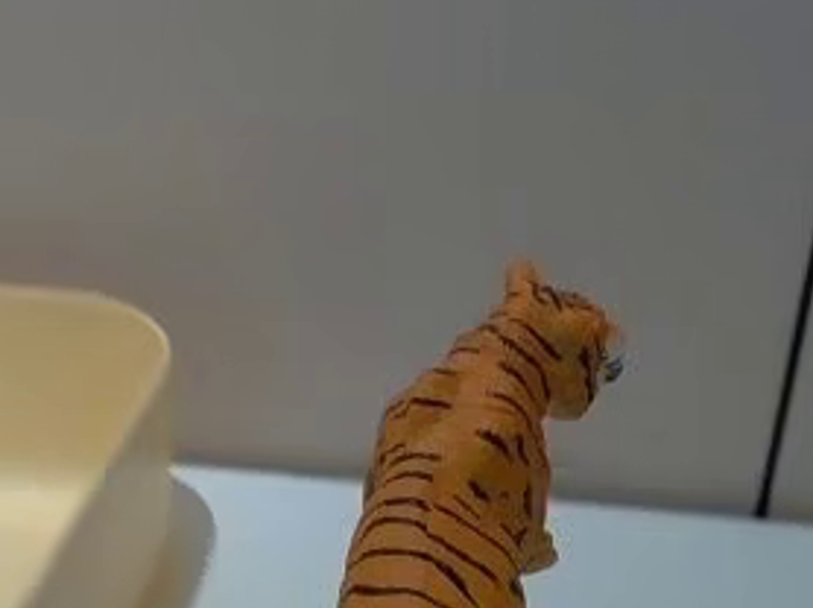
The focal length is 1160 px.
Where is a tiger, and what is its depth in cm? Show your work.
Position in the image: (454, 571)
Edge pixels: (345, 559), (524, 601)
Apparent size = sqrt((524 - 345)**2 + (601 - 559)**2) = 184 px
Actual size ~ 2.5 cm
Distance = focal length * actual size / apparent size = 1160 * 2.5 / 184 = 15.8 cm
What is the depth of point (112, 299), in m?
0.42
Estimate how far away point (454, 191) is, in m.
0.38
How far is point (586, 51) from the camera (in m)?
0.35
